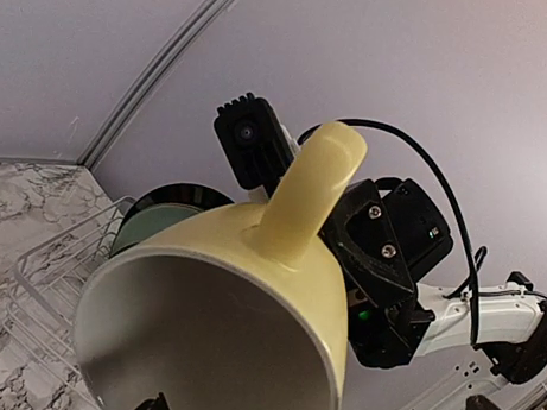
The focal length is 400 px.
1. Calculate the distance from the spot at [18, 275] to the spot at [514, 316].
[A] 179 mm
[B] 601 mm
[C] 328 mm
B
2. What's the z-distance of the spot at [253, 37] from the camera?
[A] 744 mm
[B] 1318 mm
A
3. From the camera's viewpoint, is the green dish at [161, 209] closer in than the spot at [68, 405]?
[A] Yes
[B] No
B
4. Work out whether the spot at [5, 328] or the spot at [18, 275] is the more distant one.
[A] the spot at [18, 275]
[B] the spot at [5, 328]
A
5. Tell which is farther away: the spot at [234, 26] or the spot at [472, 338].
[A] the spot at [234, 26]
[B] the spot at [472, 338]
A
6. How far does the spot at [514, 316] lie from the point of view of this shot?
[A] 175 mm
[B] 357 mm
B
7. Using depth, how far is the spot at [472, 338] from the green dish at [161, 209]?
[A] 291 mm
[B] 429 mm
B
